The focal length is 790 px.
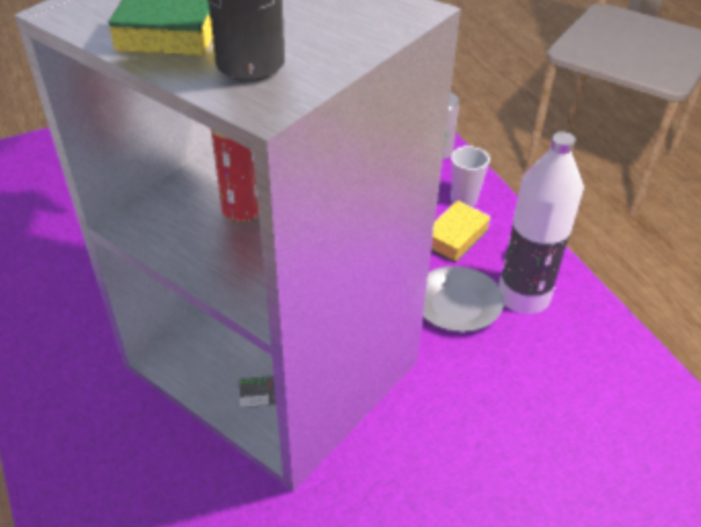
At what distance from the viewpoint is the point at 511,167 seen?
2868 millimetres

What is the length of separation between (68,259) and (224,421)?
0.475 m

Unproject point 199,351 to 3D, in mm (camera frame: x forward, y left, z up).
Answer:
(1219, 234, -138)

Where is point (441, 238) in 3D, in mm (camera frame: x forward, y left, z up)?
(1386, -157, 41)

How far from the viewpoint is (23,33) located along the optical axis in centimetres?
83.3

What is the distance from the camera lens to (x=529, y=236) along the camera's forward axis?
1208mm

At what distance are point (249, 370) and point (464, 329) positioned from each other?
0.346 m

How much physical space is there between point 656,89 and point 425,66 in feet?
5.846

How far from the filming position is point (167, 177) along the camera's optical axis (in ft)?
3.554

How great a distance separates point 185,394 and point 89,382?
0.526ft

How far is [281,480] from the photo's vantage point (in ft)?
3.507

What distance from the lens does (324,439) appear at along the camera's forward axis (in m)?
1.070

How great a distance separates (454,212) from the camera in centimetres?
143.9

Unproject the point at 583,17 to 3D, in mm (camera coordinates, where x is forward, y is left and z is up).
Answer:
(2690, -759, 799)

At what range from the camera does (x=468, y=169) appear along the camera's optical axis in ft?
4.695

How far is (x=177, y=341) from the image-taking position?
1233 millimetres
